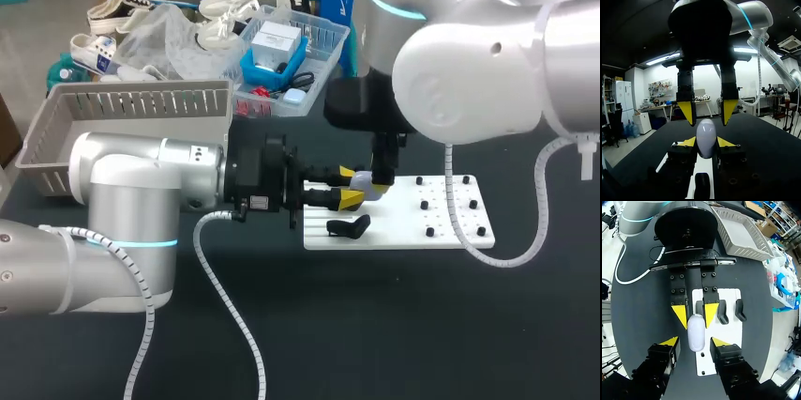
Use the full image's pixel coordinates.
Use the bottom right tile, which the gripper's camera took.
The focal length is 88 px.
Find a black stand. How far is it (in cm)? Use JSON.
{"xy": [722, 312], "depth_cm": 22.8}
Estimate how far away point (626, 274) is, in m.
0.254
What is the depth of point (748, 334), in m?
0.264
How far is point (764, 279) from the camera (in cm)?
28.8
